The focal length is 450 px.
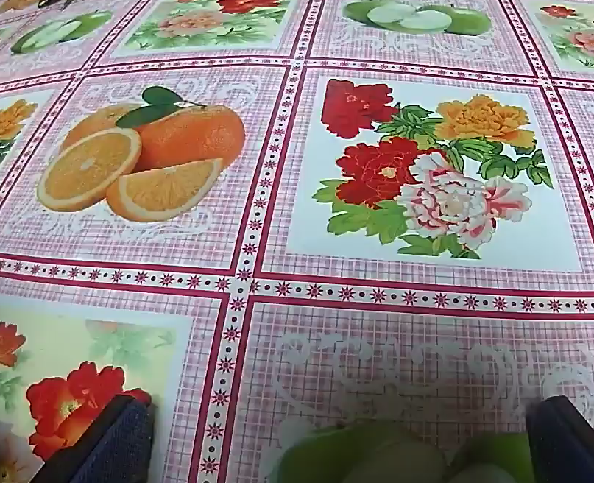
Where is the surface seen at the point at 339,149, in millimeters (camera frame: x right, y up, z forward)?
(16, 35, 168)

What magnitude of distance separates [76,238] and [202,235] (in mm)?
50

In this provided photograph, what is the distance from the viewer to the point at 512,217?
0.468 feet

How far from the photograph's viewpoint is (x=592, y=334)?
113 mm

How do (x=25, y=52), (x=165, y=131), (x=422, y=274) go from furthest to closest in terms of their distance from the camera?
1. (x=25, y=52)
2. (x=165, y=131)
3. (x=422, y=274)

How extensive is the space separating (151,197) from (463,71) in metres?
0.152

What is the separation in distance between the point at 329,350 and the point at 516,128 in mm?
123

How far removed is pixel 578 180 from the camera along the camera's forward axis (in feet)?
0.488

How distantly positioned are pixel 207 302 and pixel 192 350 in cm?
1.6

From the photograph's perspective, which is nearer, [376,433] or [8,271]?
[376,433]

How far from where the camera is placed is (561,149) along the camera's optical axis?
0.522 ft

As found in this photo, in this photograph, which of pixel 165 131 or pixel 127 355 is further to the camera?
pixel 165 131

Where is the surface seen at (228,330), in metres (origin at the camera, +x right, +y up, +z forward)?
(-0.020, -0.025, 0.127)

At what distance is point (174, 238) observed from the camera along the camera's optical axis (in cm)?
14.8

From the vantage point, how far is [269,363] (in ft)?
0.395

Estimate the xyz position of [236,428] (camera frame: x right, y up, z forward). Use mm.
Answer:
(-16, -48, 110)

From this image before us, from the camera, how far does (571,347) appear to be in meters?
0.112

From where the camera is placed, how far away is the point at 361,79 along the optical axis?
0.642 ft

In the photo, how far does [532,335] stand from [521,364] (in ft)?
0.034

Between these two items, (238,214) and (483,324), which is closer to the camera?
(483,324)

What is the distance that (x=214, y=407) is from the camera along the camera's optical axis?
0.114 meters

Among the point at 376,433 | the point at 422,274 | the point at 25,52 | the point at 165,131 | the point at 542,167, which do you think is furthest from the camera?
the point at 25,52

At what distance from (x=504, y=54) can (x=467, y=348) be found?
16.6 centimetres
